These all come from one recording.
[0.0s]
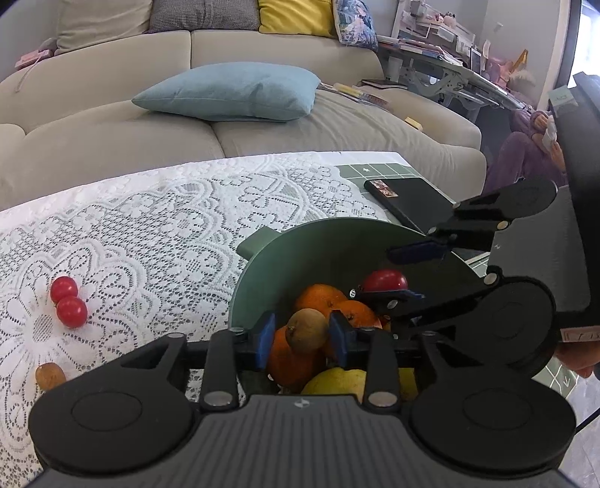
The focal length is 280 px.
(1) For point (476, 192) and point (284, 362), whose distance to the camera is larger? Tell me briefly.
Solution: point (476, 192)
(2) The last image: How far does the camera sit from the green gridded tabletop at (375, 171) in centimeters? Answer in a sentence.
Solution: It's 51.1 cm away.
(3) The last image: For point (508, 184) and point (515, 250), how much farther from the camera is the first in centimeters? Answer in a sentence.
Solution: My estimate is 95.3 cm.
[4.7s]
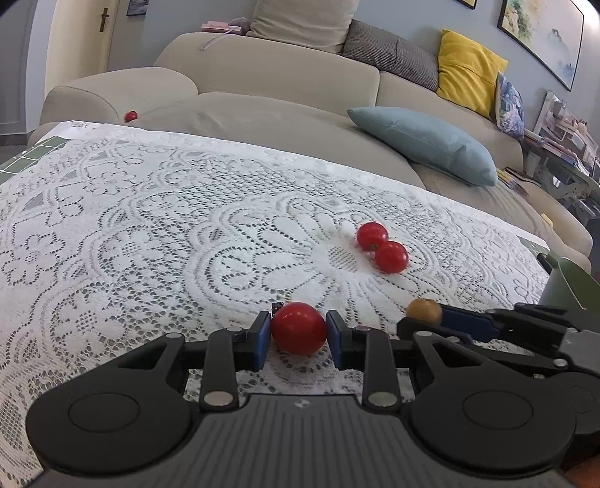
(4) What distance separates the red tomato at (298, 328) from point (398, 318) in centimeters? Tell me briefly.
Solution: About 10.4 cm.
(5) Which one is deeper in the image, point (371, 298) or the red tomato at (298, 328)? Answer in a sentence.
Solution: Point (371, 298) is deeper.
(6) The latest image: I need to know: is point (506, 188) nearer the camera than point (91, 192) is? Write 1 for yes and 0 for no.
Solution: 0
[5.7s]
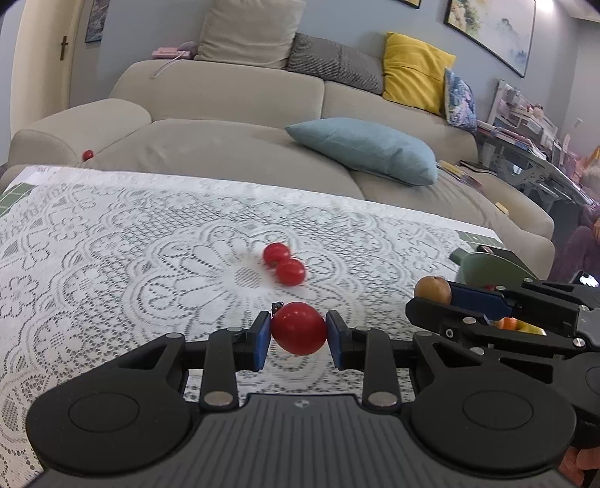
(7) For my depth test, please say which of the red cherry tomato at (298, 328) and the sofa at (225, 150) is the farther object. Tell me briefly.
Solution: The sofa, I'd say.
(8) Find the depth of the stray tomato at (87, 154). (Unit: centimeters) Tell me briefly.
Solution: Approximately 54.3 cm.
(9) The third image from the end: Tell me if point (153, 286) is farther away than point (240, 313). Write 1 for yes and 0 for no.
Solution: 1
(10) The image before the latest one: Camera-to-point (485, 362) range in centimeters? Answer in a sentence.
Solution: I'd say 6.6 cm.
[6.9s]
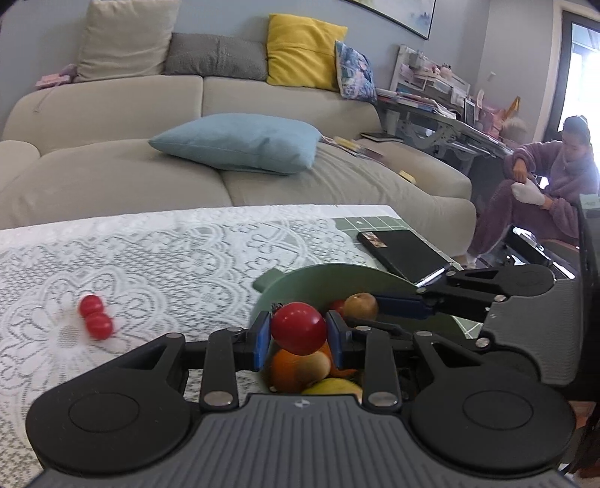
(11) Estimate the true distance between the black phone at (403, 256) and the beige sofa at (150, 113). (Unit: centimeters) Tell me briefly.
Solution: About 107.8 cm.
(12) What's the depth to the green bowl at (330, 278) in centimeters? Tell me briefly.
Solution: Maybe 28.1 cm.
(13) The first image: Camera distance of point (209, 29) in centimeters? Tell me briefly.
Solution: Approximately 84.2 cm.
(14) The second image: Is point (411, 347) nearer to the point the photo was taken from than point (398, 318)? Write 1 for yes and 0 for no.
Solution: 1
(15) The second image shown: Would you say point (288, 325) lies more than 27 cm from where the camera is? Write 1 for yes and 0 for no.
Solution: 0
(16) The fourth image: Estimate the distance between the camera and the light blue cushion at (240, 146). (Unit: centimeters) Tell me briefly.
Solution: Somewhere near 65.8 cm.
